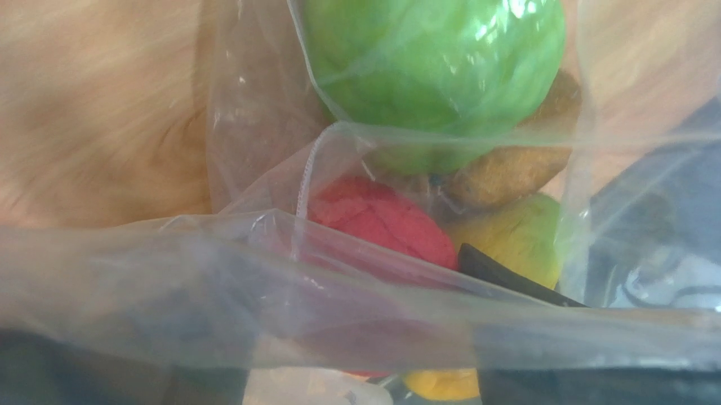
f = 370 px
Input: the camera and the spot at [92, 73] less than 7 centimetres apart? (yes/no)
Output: No
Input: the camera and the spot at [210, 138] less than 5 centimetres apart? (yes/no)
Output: No
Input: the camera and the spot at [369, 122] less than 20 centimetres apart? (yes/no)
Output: Yes
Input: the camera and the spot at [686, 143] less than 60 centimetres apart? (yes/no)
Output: Yes
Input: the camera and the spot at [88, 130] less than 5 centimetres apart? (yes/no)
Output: No
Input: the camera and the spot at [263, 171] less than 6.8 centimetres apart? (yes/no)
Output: No
